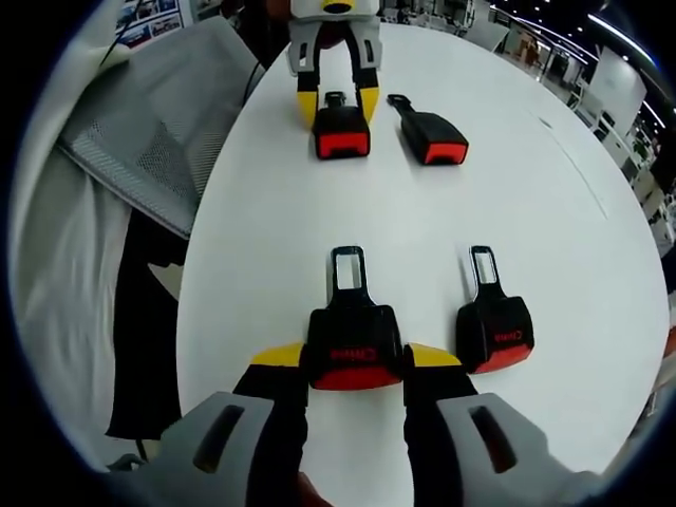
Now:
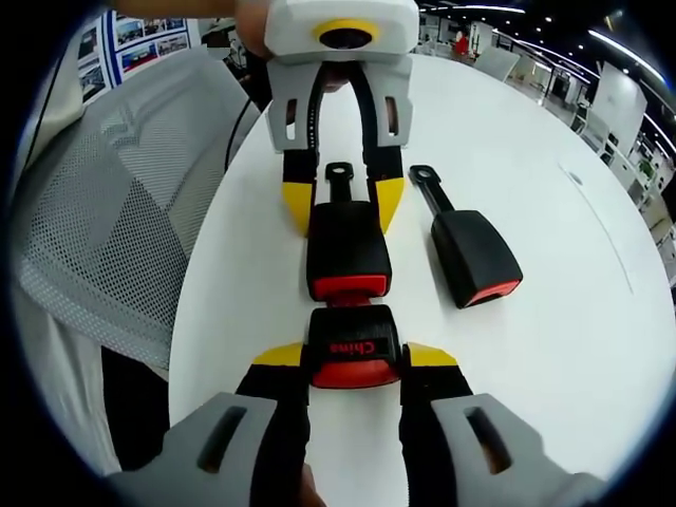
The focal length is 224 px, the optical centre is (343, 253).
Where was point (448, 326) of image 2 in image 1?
[416, 178]
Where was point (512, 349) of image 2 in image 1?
[475, 202]
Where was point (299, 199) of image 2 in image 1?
[307, 103]
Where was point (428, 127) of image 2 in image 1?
[406, 75]
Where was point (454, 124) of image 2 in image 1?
[429, 74]
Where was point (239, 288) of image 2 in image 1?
[260, 163]
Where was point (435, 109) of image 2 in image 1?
[414, 65]
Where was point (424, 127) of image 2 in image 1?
[402, 75]
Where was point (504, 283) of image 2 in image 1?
[453, 143]
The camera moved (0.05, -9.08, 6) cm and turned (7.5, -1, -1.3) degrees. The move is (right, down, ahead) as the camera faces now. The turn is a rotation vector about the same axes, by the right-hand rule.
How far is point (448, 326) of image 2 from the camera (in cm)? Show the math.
Same point in image 1: (416, 178)
Lens distortion: too large to triangulate
Depth by eye ≈ 13.4 cm
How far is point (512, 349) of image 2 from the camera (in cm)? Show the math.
Same point in image 1: (475, 202)
Lens distortion: too large to triangulate
Depth by eye ≈ 11.9 cm
